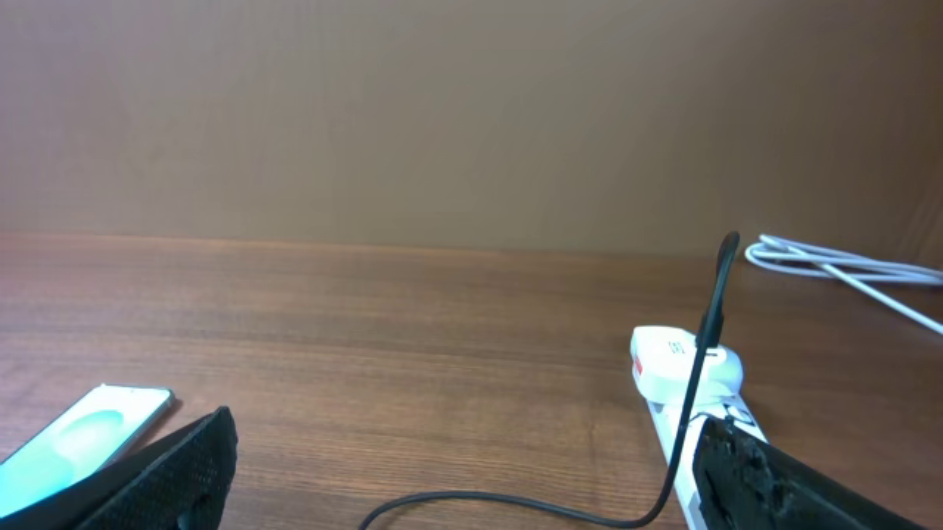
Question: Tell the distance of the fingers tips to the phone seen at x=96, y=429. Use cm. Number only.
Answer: 36.1

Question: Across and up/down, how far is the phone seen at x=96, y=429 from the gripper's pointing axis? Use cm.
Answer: left 26.1, then down 17.2

